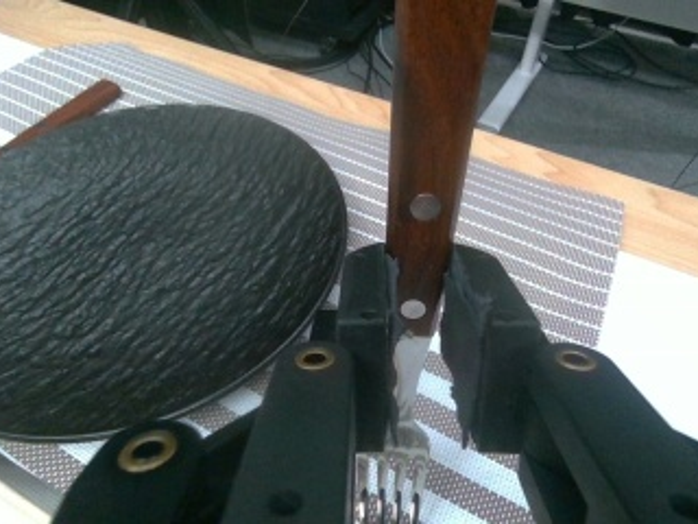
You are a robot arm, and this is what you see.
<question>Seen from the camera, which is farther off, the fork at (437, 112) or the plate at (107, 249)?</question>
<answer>The plate sits farther back.</answer>
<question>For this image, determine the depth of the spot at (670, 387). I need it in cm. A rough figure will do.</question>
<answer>21 cm or so.</answer>
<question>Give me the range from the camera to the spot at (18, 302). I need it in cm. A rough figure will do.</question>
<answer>Roughly 23 cm from the viewpoint.</answer>
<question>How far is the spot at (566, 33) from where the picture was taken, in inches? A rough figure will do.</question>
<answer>Somewhere near 65 in.</answer>
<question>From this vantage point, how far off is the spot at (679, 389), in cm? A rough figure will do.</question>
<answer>About 21 cm from the camera.</answer>
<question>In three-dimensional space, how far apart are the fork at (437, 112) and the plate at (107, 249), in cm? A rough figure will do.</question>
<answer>About 23 cm.</answer>
